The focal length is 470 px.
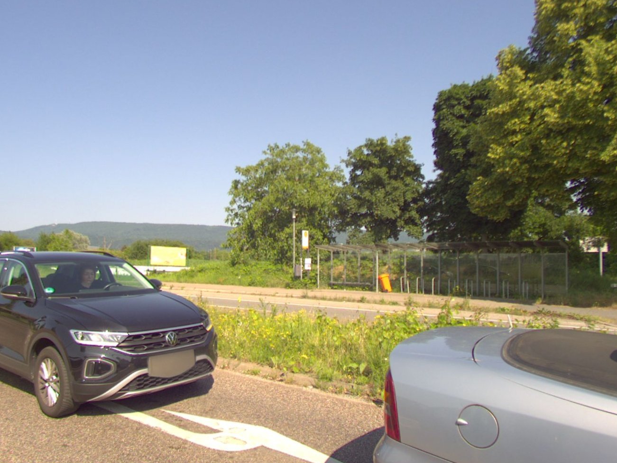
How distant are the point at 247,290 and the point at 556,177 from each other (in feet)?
54.4

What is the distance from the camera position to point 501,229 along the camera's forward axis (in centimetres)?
3006

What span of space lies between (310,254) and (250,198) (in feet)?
21.3

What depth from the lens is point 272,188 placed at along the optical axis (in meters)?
33.3

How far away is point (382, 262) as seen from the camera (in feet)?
108

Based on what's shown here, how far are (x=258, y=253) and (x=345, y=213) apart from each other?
22.3ft

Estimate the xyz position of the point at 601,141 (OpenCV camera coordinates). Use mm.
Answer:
(9600, -2878, 16871)

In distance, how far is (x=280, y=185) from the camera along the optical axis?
112 ft

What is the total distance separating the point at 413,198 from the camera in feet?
106

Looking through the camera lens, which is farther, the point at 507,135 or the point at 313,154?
the point at 313,154

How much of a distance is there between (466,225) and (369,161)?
7.37 m

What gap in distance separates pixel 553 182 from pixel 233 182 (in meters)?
25.0

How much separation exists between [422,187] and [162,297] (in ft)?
94.0

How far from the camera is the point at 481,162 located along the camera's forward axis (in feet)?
83.5

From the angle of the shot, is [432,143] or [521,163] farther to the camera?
[432,143]

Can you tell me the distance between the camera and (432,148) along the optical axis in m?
32.1

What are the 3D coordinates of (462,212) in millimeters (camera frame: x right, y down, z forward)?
(9361, -1121, 30254)

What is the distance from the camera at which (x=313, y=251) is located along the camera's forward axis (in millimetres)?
33966

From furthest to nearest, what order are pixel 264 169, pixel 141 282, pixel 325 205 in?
pixel 264 169 → pixel 325 205 → pixel 141 282

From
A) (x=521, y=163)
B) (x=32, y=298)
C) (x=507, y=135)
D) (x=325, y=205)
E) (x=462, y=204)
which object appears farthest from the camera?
(x=325, y=205)

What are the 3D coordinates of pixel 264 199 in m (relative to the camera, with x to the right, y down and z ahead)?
(-3.54, -2.55, 38.04)

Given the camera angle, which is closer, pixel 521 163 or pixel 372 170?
pixel 521 163

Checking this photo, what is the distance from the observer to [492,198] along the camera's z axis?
71.3 feet
